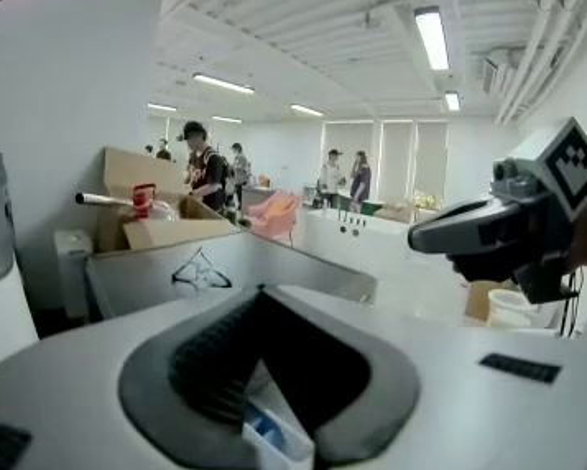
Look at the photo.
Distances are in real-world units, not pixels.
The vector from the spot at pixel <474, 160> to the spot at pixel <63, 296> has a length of 6.89 m.
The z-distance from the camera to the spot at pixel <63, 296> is 1.25 m.
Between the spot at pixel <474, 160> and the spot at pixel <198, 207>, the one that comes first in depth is the spot at pixel <198, 207>.
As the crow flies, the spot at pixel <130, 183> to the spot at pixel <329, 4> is 2.41 m.
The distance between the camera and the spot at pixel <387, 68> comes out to 3.18 m.
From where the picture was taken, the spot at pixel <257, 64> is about 3.29 m away.
